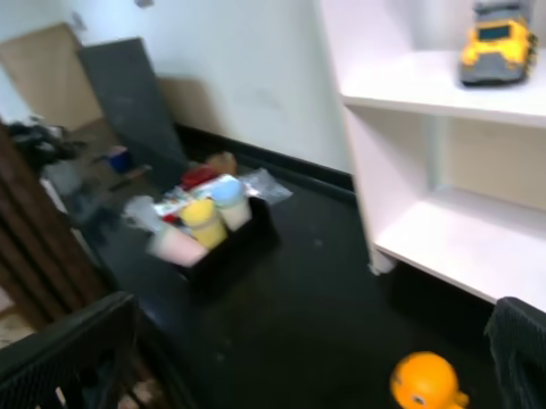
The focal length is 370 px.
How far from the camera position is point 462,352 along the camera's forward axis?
515mm

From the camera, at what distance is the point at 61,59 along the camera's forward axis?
182.4 centimetres

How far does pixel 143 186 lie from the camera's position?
4.415 feet

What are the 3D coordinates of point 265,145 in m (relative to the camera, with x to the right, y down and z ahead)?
(-0.021, -0.184, 1.164)

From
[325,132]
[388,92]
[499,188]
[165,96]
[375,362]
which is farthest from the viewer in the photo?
[165,96]

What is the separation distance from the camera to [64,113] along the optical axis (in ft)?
6.201

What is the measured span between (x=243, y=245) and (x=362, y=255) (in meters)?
0.287

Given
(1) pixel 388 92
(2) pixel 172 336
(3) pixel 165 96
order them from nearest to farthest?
(1) pixel 388 92
(2) pixel 172 336
(3) pixel 165 96

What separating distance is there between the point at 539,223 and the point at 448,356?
24.7 centimetres

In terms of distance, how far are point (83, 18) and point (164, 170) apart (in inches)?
37.46

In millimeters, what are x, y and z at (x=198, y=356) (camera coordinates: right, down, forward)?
(-131, 268, 657)

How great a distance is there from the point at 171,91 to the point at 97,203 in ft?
1.689

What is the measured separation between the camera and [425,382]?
43.5 centimetres

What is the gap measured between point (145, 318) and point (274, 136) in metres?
0.608

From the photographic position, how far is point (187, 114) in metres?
1.479

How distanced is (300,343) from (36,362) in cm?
58.6

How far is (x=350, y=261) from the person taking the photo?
73.3cm

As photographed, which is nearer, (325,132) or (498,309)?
(498,309)

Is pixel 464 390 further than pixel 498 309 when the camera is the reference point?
Yes

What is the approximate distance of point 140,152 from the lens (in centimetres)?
138.9

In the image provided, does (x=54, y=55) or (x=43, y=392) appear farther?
(x=54, y=55)

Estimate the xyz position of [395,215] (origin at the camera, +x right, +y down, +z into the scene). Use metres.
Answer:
(0.216, 0.019, 0.638)

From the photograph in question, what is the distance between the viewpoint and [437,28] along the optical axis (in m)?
0.524
